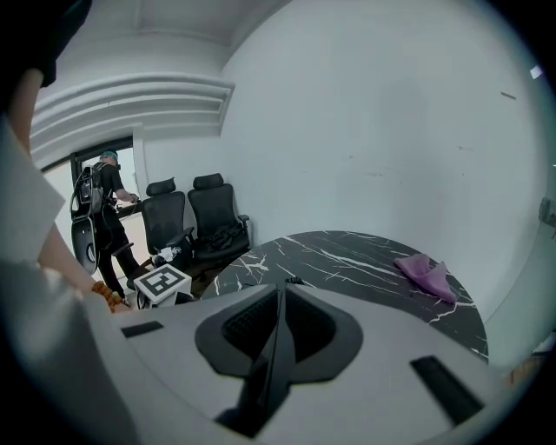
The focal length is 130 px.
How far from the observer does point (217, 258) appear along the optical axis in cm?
102.7

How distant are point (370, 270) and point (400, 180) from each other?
39.2 centimetres

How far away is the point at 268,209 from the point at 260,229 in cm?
26.2

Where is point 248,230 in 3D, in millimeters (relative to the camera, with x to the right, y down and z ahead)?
(-384, 118, 1492)

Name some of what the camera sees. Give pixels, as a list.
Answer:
- person [105,195]

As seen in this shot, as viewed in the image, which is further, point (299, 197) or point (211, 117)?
point (211, 117)

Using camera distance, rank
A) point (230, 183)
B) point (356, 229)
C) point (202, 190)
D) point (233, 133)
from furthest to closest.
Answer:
1. point (230, 183)
2. point (202, 190)
3. point (233, 133)
4. point (356, 229)

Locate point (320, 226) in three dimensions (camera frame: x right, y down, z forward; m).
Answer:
(0.236, 0.035, 0.775)

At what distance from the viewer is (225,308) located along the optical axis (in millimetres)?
64

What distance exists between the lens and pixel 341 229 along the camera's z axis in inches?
26.61

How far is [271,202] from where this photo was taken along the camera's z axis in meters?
1.056

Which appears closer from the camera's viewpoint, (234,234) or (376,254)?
(376,254)

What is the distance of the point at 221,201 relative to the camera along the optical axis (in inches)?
55.51

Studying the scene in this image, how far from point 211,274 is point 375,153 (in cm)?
168.9

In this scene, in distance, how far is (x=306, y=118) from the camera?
0.629 metres

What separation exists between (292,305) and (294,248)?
1.435ft

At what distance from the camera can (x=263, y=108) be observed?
2.675 feet

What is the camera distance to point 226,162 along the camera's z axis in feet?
4.779
